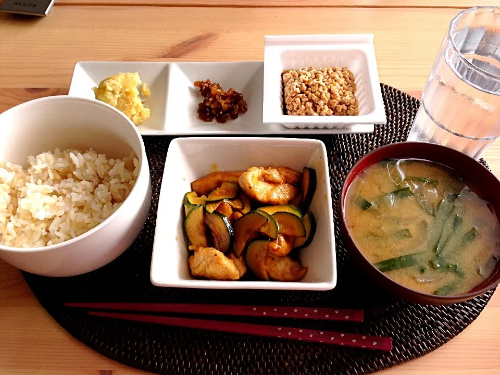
> the red chopstick near (261, 330) or the white divided tray near (251, 85) nearer to camera
Answer in JSON.
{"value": "red chopstick"}
> Give the depth of the white square bowl near (239, 159) relative to the camera. Measure in centimeters. Answer in JSON.
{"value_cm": 47.2}
> Guess how far the white plastic container near (321, 59) is from the lens. Measure in centimeters. Answer in JSON.
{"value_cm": 57.2}
> Distance between the white square bowl near (239, 159) and the white plastic container near (321, 59) please
Measure in centimeters. Answer in JSON.
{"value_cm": 15.9}
> depth from camera for the chicken piece near (269, 185)
Measure in centimeters. Answer in JSON.
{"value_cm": 45.2}
